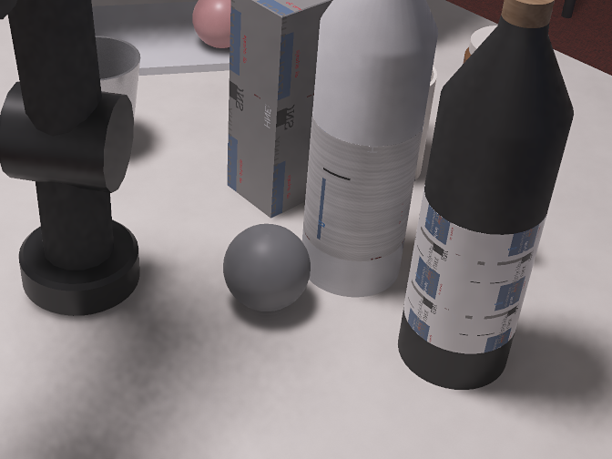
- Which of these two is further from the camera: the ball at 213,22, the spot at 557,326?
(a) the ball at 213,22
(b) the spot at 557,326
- a
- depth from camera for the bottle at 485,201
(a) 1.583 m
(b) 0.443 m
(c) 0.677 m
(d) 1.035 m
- c
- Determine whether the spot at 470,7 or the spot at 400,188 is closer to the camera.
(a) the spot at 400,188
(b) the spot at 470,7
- a
